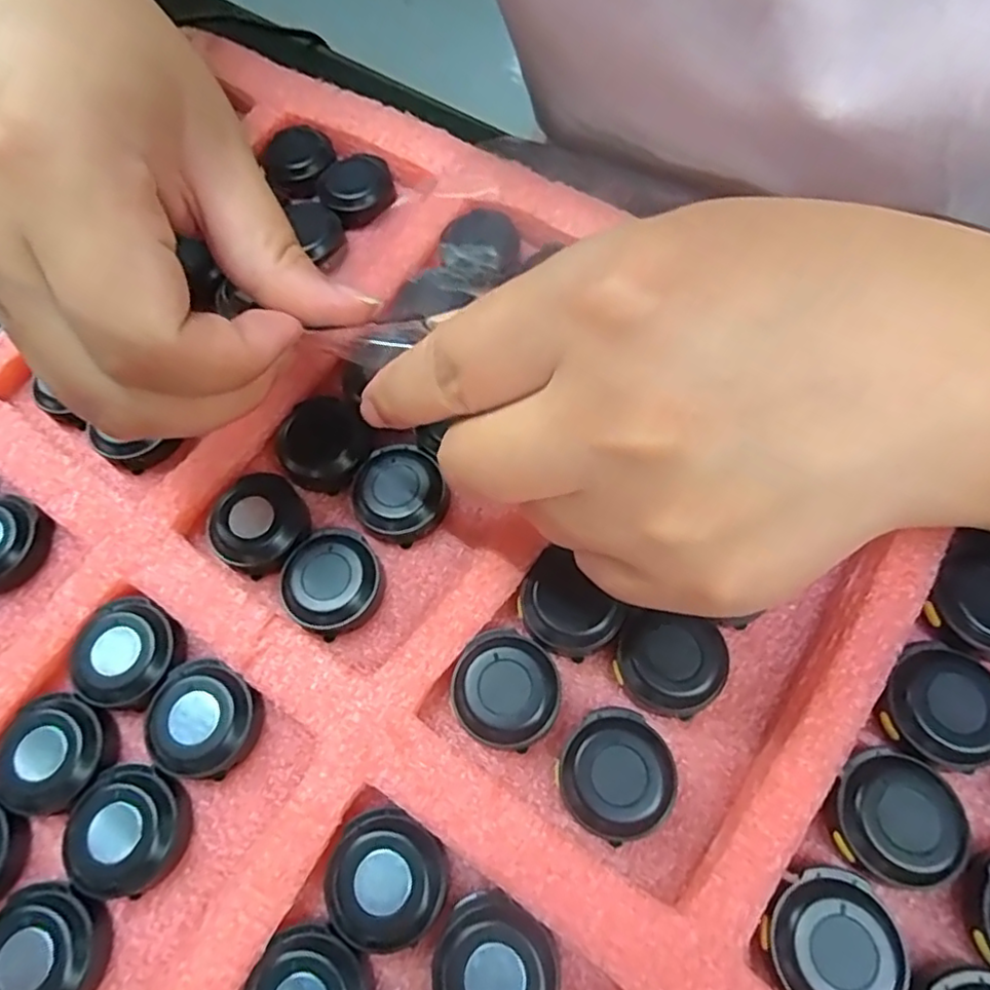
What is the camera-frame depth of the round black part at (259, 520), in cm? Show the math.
Edges: (290, 483), (225, 563)
Actual size across the view ≈ 3.2 cm
Size in the image = √((290 − 225)² + (563 − 483)²) = 103 px
Focal length ≈ 660 px
Depth = focal length × actual size / size in the image = 660 × 3.2 / 103 = 20.5 cm
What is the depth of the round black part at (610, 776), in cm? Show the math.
Edges: (617, 707), (617, 845)
Actual size across the view ≈ 3.6 cm
Size in the image = 845 − 707 = 138 px
Depth = focal length × actual size / size in the image = 660 × 3.6 / 138 = 17.2 cm
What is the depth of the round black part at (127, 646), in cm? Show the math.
Edges: (162, 608), (86, 701)
Actual size across the view ≈ 3.5 cm
Size in the image = √((162 − 86)² + (701 − 608)²) = 120 px
Depth = focal length × actual size / size in the image = 660 × 3.5 / 120 = 19.2 cm
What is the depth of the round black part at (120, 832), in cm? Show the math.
Edges: (129, 764), (129, 898)
Actual size across the view ≈ 3.5 cm
Size in the image = 898 − 764 = 134 px
Depth = focal length × actual size / size in the image = 660 × 3.5 / 134 = 17.2 cm
